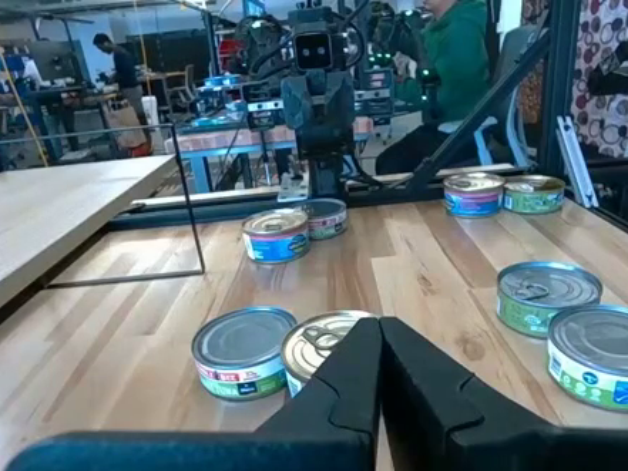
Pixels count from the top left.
Looking at the silver lid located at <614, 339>, you'd find the gripper off to the left in this shot.
Since the silver-lidded tin located at <238, 342> won't move, the silver lid must go to the left in the image to meet it.
